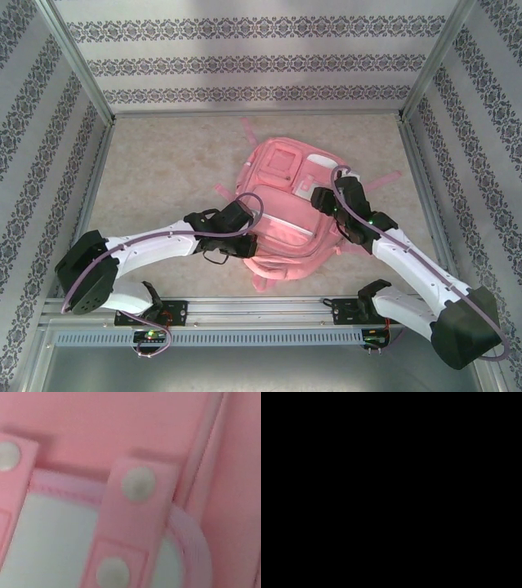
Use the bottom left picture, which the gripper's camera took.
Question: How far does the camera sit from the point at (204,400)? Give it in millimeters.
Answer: 145 mm

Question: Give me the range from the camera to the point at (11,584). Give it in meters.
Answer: 0.135 m

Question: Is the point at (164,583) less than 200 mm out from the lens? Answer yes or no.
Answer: yes

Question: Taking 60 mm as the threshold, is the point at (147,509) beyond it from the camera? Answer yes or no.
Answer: yes

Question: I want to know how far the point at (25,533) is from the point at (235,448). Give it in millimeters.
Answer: 89 mm

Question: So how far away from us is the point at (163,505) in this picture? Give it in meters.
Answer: 0.129 m

